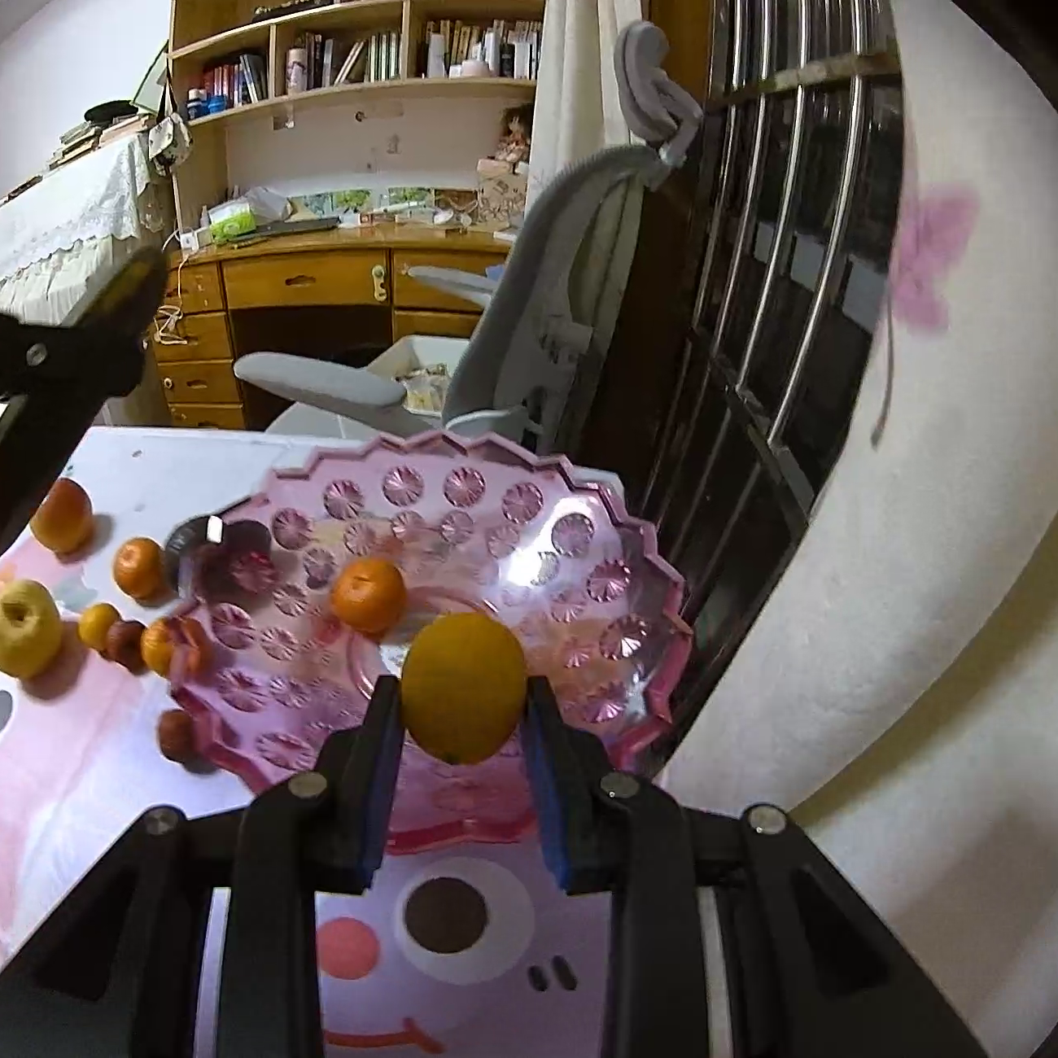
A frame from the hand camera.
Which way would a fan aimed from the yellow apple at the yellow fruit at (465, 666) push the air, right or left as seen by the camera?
right
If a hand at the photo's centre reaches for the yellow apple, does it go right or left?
left
